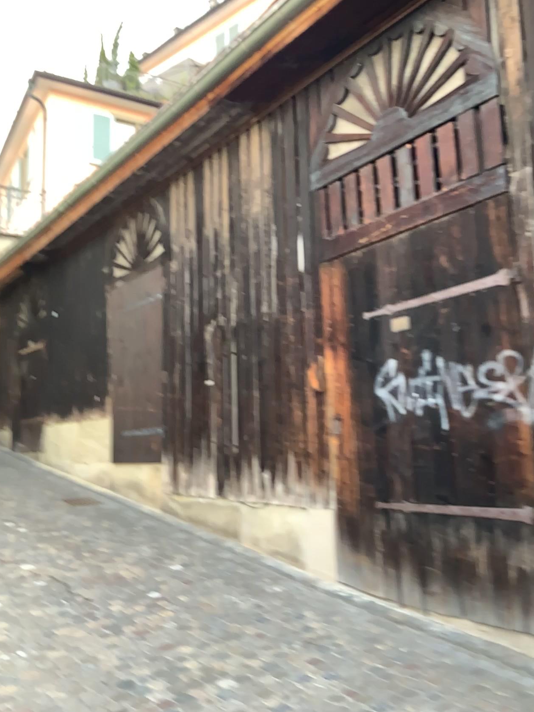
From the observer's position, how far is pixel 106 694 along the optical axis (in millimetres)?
3395

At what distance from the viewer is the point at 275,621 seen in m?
4.45

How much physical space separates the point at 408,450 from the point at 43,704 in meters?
2.66

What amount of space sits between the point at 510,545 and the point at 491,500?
0.89 feet

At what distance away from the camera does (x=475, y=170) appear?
429cm

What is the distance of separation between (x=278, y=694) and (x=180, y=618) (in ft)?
4.00

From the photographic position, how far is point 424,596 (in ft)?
14.9

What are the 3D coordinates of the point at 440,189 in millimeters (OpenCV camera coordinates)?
(1163, -1115, 4543)

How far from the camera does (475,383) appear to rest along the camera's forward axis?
425 centimetres

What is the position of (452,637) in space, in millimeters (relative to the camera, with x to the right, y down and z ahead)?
(1130, 1708, 4186)

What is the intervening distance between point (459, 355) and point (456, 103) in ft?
5.41

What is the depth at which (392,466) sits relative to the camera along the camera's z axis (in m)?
4.82

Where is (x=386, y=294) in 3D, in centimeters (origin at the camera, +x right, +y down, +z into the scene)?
(86, -44, 492)

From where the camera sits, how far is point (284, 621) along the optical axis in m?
4.45

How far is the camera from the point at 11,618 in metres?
4.42

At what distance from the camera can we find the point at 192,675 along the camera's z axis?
11.9 feet
